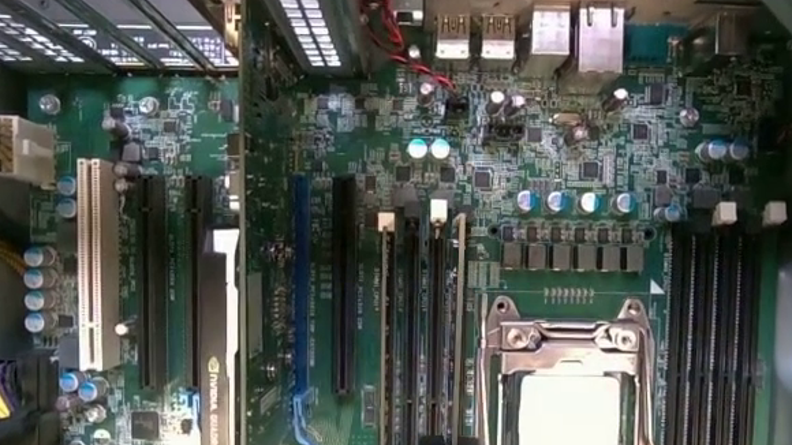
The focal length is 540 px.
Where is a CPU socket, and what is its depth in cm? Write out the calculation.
Location: (566, 385)
Edges: (478, 402), (650, 402)
Size in pixels = 650 - 478 = 172 px
Real size ≈ 7.5 cm
Depth = focal length × real size / size in pixels = 540 × 7.5 / 172 = 23.5 cm
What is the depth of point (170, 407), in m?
0.233
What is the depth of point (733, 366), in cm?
23.2
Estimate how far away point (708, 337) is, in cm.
22.8
